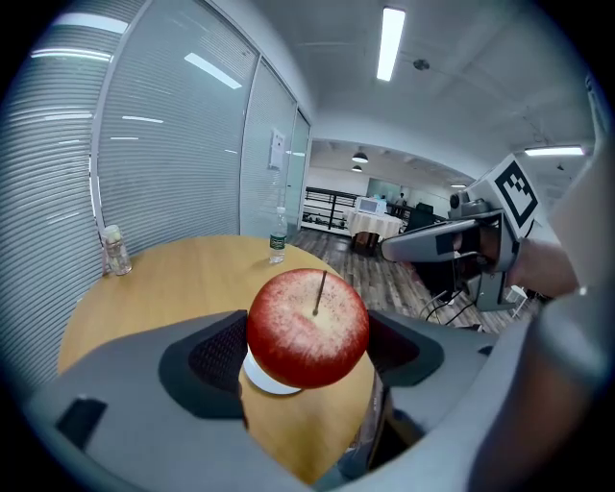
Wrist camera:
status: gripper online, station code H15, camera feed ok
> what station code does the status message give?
station code H15
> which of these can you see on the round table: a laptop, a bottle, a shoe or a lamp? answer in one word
bottle
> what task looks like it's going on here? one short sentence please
a gripper is picking up or putting down a piece of fruit over a table.
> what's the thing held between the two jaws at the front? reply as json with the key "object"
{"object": "apple"}
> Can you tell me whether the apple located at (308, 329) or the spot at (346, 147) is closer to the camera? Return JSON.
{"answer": "apple located at (308, 329)"}
